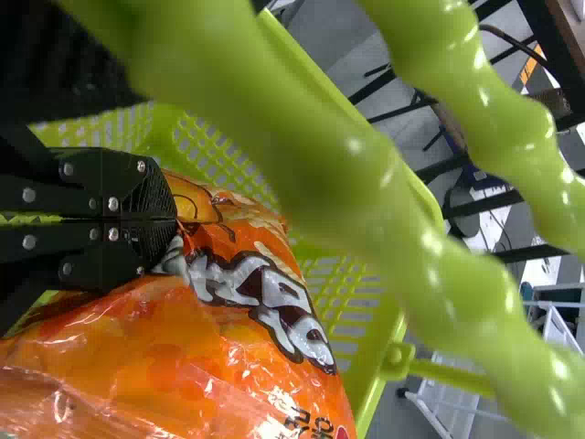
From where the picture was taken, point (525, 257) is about 1.629 metres away.
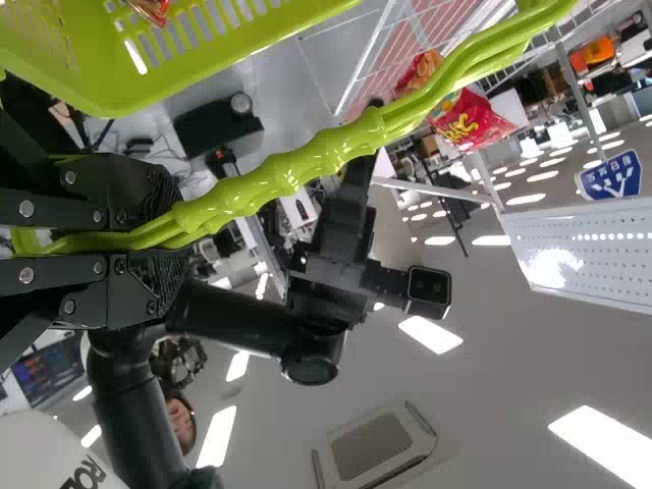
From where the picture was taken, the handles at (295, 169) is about 0.168 metres away.
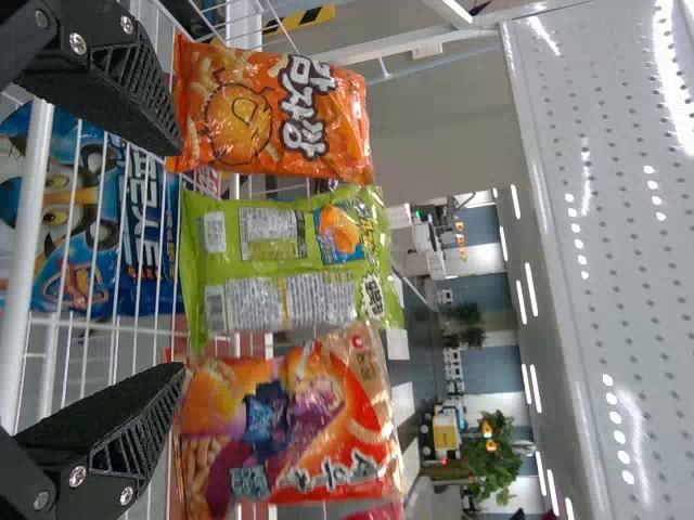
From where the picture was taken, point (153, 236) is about 0.449 metres away.
